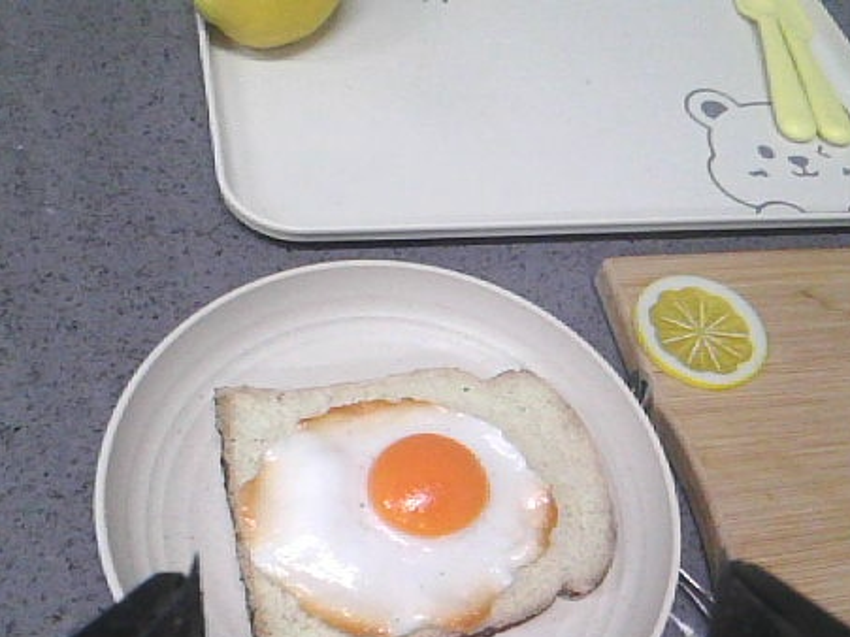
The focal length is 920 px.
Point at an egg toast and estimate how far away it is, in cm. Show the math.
Position in the image: (413, 511)
Edge pixels: (236, 541), (603, 475)
Apparent size = √((603 - 236)² + (541 - 475)²) = 373 px
Actual size ≈ 13.3 cm
Distance = focal length · actual size / apparent size = 920 · 13.3 / 373 = 32.8 cm
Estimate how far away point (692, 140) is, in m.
0.49
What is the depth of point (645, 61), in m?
0.52
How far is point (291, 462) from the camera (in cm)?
31.0
